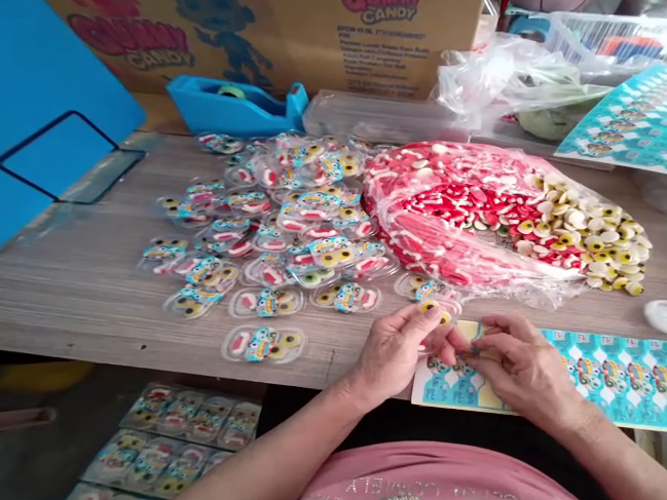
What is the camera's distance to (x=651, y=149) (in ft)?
1.095

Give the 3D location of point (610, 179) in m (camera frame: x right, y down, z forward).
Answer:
(0.483, -0.167, 0.473)

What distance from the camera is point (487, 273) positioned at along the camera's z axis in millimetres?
359

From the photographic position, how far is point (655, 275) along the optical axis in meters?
0.348

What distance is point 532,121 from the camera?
50.9cm

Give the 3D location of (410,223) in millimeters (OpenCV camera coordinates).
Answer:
(94, -41, 378)

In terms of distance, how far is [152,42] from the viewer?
61.6 cm

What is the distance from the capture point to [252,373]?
1.164 feet

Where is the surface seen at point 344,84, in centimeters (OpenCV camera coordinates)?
(2.8, -37.5, 58.4)

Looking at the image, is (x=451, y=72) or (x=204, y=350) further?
(x=451, y=72)

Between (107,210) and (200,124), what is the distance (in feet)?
0.757

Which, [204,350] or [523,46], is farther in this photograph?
[523,46]

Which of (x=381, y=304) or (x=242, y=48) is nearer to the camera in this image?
(x=381, y=304)

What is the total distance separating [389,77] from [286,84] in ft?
0.609

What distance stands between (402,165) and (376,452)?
399 millimetres

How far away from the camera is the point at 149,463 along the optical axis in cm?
55.6

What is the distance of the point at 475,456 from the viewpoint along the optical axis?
235 mm

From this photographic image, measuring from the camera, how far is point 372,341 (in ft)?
0.957

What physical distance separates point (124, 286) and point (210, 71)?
0.500 m

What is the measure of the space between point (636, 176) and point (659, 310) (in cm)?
33.1

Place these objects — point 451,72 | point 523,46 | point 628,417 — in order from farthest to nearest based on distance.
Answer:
point 523,46
point 451,72
point 628,417

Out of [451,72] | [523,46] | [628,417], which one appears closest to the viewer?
[628,417]

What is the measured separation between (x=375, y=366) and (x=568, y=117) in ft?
1.906
